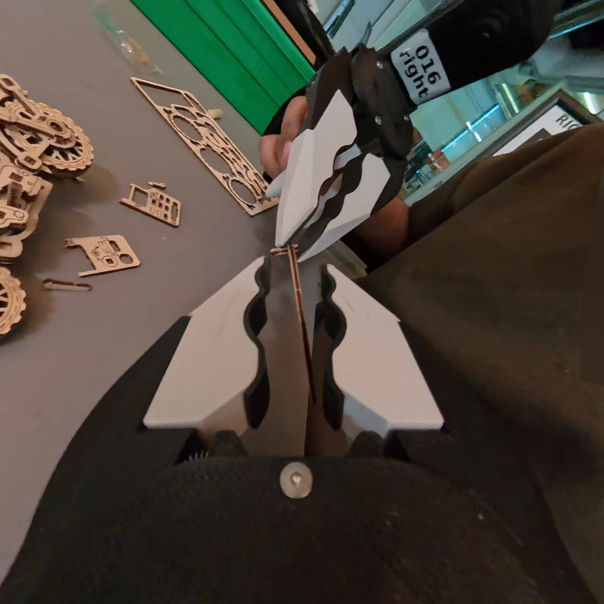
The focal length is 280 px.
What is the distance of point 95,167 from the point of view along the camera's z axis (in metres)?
0.18

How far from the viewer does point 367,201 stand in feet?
0.56

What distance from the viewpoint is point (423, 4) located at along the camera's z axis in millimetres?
4022

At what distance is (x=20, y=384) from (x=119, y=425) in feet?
0.26

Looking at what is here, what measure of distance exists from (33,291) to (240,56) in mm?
404

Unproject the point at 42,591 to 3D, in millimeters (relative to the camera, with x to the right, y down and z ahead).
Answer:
(-37, 41, 41)

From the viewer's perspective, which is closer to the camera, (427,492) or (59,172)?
(427,492)

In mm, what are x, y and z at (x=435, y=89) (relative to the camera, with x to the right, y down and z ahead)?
(91, -145, 182)

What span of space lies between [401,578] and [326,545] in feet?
0.04

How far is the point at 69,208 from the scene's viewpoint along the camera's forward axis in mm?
152

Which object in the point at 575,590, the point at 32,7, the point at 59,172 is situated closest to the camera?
the point at 575,590

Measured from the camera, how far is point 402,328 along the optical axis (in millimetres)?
92

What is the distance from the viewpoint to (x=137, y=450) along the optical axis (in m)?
0.06

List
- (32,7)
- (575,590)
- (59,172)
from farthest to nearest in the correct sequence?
(32,7)
(59,172)
(575,590)

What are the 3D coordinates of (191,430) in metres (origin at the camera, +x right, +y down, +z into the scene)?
(-0.025, 0.028, 0.063)

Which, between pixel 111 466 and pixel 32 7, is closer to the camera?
pixel 111 466

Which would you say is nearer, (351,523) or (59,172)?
(351,523)

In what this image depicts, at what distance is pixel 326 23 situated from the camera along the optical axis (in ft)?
14.90

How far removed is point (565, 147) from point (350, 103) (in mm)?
220

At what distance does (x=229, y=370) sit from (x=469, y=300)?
0.691ft

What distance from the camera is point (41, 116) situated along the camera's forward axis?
0.402 ft

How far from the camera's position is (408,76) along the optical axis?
0.613 ft

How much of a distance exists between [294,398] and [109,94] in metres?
0.29
